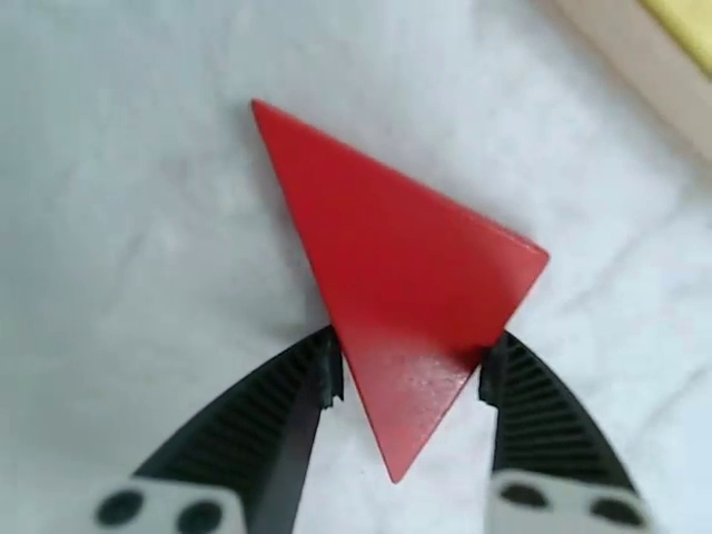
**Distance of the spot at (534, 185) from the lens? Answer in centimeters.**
About 11.7 cm from the camera.

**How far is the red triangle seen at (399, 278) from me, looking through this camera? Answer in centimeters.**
Its depth is about 11.7 cm.

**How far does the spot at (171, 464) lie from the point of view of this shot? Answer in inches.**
The spot at (171, 464) sits about 3.3 in away.

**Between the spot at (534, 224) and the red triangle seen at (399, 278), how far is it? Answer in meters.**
Roughly 0.035 m in a straight line.

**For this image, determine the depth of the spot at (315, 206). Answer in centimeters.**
Maybe 11.2 cm.

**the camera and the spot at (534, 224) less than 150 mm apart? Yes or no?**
Yes

